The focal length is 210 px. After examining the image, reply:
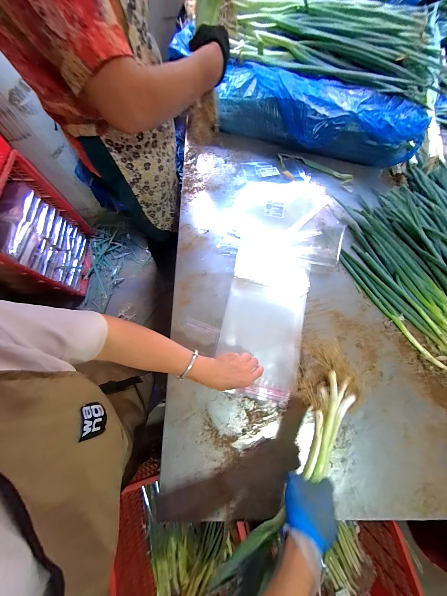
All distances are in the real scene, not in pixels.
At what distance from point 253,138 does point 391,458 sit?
1.00m

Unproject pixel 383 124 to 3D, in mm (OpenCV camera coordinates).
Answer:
(457, -495, 608)

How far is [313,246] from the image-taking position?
609mm

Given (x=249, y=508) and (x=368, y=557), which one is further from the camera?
(x=368, y=557)

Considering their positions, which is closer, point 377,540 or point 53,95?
point 53,95

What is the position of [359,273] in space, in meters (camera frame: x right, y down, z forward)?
(0.395, -0.071, 0.617)

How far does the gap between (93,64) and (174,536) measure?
1.65 metres

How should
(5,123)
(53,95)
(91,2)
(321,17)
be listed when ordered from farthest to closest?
(5,123) > (321,17) > (53,95) > (91,2)

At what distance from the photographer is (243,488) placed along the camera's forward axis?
1.524 feet

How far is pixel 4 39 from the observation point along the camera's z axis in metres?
0.35

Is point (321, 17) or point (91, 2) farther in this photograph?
point (321, 17)

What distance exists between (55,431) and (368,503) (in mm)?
619

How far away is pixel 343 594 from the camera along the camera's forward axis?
3.288 feet

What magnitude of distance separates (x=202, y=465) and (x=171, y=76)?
0.77 m

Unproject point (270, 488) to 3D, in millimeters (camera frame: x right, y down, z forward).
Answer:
(101, 411, 460)

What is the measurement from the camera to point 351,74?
2.048 feet

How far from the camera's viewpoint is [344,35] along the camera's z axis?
622mm

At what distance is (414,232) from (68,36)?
830 millimetres

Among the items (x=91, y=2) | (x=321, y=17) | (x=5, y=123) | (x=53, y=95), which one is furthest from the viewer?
(x=5, y=123)

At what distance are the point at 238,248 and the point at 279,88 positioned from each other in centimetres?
48.5

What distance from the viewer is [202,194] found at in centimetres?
69.8

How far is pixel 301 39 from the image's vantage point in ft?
2.06

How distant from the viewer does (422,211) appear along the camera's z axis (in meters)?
0.62
